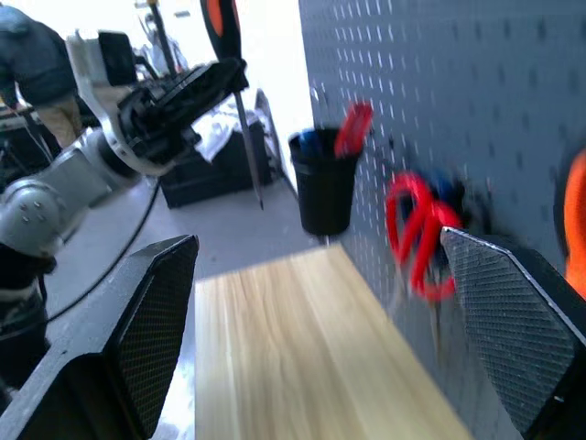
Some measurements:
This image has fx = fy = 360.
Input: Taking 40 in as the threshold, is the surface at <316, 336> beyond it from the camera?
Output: No.
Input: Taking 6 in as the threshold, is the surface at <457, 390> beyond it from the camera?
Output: Yes.
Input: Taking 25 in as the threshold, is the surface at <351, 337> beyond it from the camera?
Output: No.
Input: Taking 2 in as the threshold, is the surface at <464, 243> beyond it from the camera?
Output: Yes.
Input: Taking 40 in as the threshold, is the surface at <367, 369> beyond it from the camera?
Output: No.
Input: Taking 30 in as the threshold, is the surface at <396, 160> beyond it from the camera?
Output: No.
